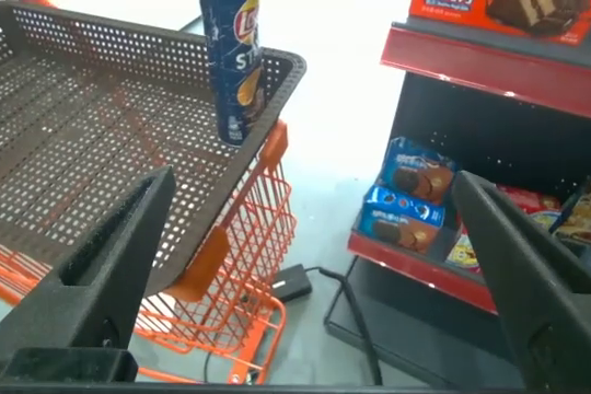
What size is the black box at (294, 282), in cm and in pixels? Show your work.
Real size ≈ 11.9 cm
Endpoints: (271, 290), (308, 278)
Size in pixels = sqrt((308 - 271)^2 + (290 - 278)^2) = 39 px
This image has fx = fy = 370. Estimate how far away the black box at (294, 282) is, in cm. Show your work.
Depth = focal length * real size / size in pixels = 370 * 11.9 / 39 = 112.9 cm
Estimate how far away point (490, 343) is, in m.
0.956
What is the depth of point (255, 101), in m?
0.423
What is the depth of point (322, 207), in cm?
142.9
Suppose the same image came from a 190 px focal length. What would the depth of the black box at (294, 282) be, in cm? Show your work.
Depth = focal length * real size / size in pixels = 190 * 11.9 / 39 = 58.0 cm
